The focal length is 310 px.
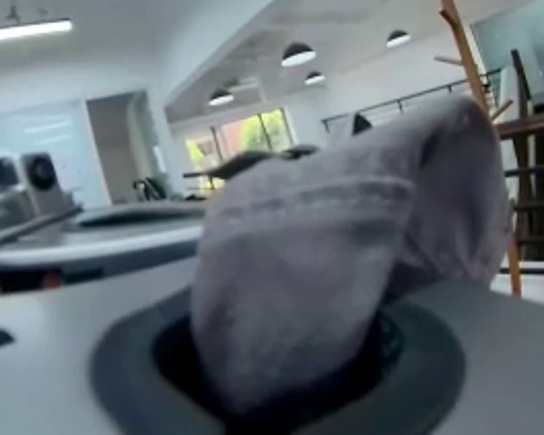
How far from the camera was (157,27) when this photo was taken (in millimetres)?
3680

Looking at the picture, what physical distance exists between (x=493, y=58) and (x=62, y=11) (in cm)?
802.2

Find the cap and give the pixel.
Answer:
[341,213]

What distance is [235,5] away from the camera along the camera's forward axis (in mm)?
2131

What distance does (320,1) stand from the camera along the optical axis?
4557mm

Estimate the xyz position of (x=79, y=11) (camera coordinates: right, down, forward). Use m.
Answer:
(-2.724, -2.524, 3.203)

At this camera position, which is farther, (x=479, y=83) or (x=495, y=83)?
(x=495, y=83)

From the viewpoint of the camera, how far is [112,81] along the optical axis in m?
3.760

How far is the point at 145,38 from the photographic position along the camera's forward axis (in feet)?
12.467

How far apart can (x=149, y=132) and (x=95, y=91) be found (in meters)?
0.987

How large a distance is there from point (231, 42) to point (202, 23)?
20.57 inches

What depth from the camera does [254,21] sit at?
2107mm

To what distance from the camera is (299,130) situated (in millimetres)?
7798

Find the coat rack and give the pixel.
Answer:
[464,73]

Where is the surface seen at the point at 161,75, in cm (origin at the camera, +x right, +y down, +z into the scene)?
(-164.2, -194.0, 403.8)

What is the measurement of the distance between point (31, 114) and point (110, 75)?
117.7 centimetres

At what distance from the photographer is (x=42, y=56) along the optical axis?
321.3 cm
